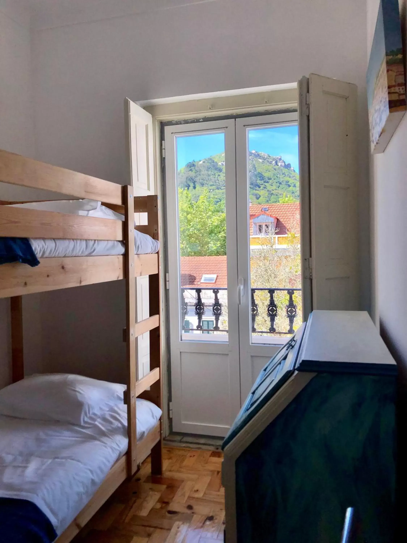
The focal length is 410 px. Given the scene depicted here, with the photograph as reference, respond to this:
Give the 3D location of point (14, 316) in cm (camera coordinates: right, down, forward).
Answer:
(-128, 31, 274)

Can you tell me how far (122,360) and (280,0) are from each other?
259cm

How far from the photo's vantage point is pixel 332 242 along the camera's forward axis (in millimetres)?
2215

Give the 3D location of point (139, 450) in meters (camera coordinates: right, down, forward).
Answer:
(-0.34, 0.96, 2.16)

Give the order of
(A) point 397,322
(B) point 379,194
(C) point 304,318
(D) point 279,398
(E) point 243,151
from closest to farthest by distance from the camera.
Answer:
(D) point 279,398, (A) point 397,322, (B) point 379,194, (C) point 304,318, (E) point 243,151

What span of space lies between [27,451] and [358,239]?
207 centimetres

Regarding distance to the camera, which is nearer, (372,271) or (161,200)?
(372,271)

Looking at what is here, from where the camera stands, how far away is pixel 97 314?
9.82 ft

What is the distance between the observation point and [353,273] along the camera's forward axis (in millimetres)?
2318

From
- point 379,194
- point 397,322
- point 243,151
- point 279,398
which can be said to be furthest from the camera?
point 243,151

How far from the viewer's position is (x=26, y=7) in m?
2.87

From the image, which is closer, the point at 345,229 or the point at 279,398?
the point at 279,398

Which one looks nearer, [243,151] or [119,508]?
[119,508]

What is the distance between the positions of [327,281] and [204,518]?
1397 mm

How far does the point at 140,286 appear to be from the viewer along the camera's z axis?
2.74 meters

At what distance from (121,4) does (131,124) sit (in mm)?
922

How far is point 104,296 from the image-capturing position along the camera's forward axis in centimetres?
298

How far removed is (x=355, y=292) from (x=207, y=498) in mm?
1430

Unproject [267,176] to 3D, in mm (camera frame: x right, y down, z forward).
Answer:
(439, -654, 2793)

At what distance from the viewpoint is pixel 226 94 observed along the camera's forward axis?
8.95 ft

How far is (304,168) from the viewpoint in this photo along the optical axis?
7.02ft

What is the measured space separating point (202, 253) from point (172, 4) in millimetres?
1672

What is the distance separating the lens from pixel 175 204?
2.97 metres
